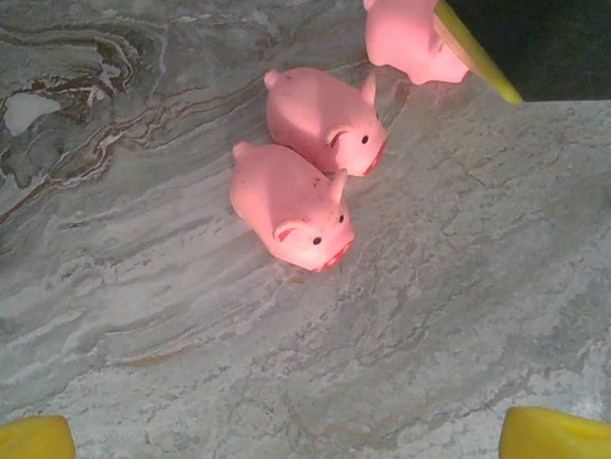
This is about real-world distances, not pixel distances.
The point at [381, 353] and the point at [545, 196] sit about 9 centimeters from each other.
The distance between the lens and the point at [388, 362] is 17 centimeters.
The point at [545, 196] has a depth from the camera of 20 centimeters.
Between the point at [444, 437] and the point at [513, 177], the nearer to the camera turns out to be the point at [444, 437].
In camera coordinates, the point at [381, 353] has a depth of 17 centimeters.
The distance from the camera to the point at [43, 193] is 18 centimeters.
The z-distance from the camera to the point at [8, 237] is 17 centimeters.
